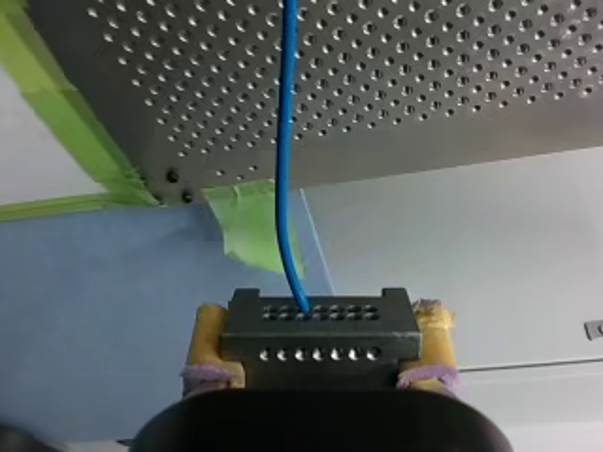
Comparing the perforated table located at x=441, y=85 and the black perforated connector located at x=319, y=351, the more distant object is the perforated table.
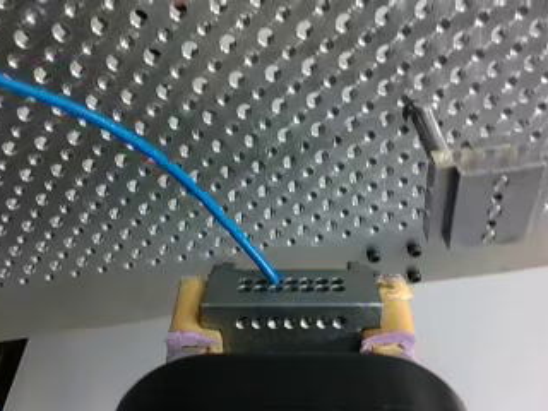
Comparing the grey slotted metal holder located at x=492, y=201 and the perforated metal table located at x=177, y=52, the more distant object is the perforated metal table.
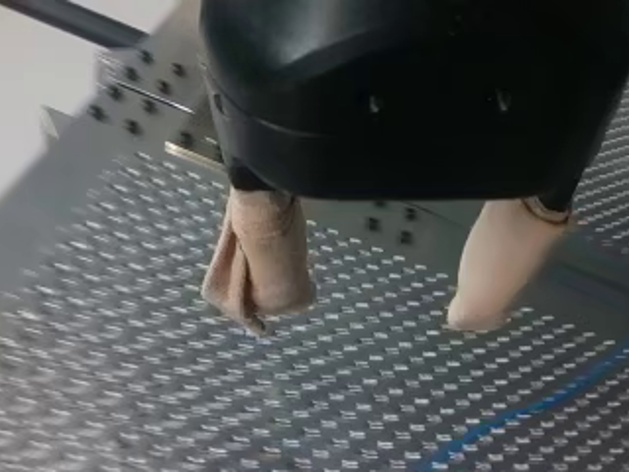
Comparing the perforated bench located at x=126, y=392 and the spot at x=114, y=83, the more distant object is the spot at x=114, y=83.
